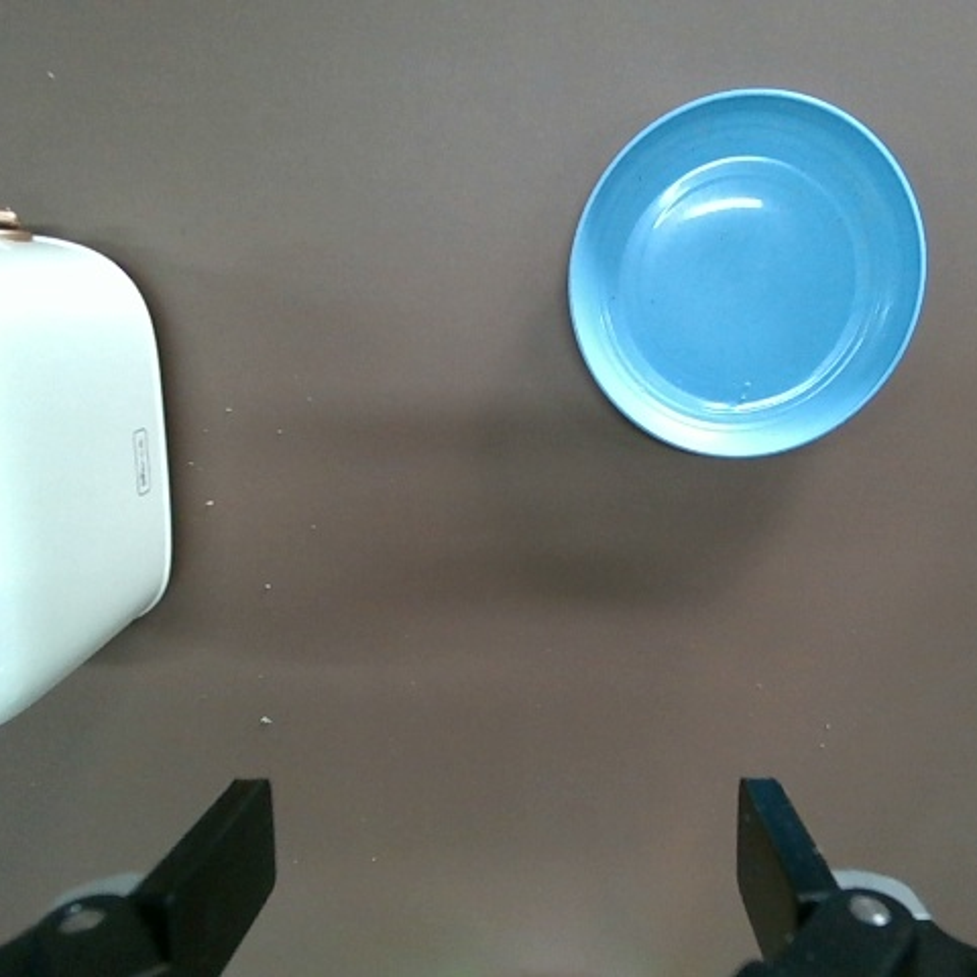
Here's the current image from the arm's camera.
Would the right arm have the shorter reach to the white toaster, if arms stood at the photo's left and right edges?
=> no
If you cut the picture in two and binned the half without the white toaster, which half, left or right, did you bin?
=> right
